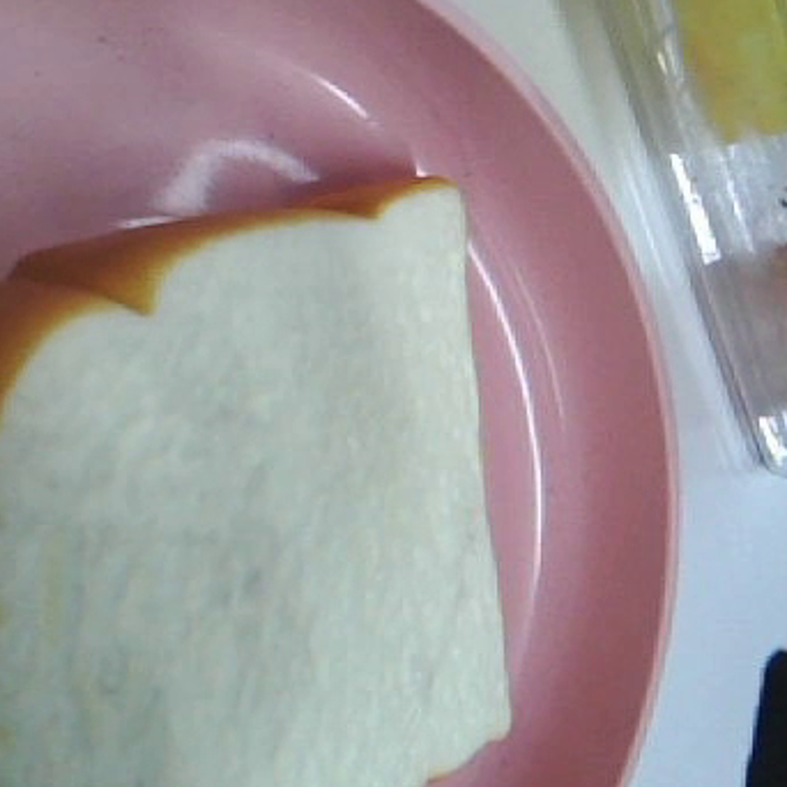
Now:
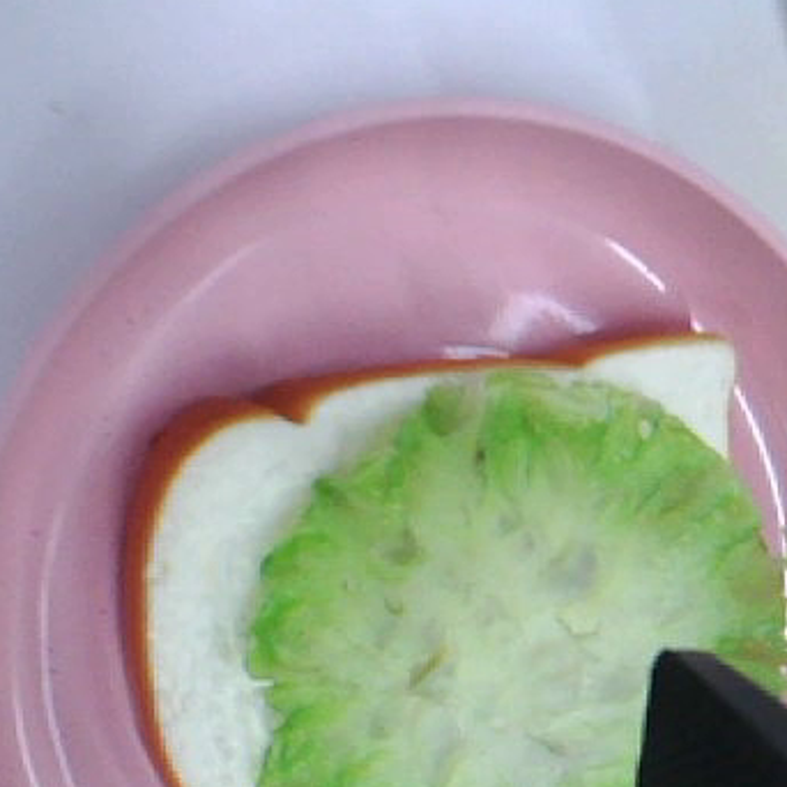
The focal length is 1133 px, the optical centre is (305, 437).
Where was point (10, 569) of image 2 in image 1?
out of view
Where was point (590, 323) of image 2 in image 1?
[300, 180]
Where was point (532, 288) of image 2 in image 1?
[228, 139]
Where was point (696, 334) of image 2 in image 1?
[422, 188]
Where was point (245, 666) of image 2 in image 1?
out of view
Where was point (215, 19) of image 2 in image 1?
out of view
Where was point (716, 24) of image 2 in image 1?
out of view
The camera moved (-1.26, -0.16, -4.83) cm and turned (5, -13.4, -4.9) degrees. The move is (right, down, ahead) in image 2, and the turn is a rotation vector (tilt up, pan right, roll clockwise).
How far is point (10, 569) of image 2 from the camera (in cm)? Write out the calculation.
Same point in image 1: out of view, so can't triangulate
Depth ~ 22.0 cm
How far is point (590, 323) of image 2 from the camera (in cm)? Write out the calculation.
Same point in image 1: (300, 180)
Lens distortion: small
With the camera's turn undone = (300, 180) rotated by (-5, 13.4, 4.9) degrees = (586, 289)
Parallax in y = 289 - 323 = -34 px
Pixels from centre = 289 - 437 = -148 px
Depth = (focal length * move down - pixels from centre * move ahead) / parallax = (1133 * (-0.16) - (-148) * (-4.83)) / (-34) = (-181.28 - 714.84) / (-34) = -896.12 / (-34) = 26.4 cm
